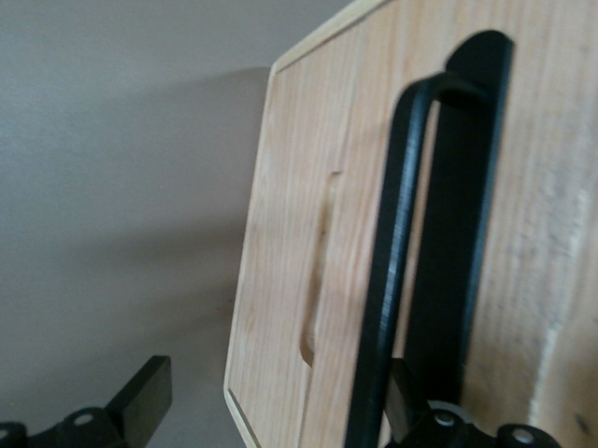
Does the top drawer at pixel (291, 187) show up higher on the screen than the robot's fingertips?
yes
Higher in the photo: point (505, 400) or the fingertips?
the fingertips
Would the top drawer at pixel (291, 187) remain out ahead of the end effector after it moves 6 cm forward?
yes
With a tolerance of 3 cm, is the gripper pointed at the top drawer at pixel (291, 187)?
no
